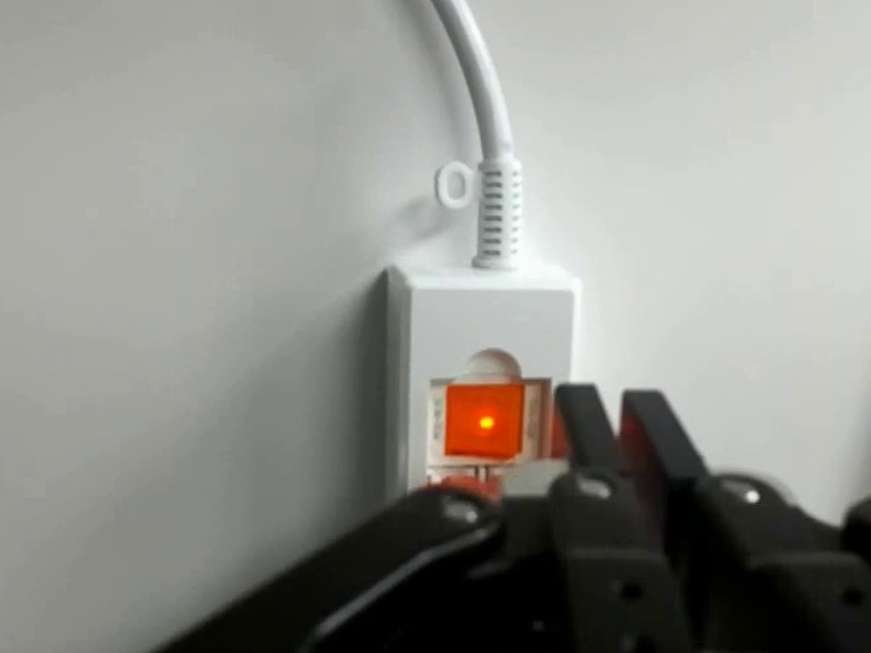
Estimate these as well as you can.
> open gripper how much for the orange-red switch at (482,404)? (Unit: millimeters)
20 mm
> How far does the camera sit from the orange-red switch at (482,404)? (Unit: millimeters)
246 mm
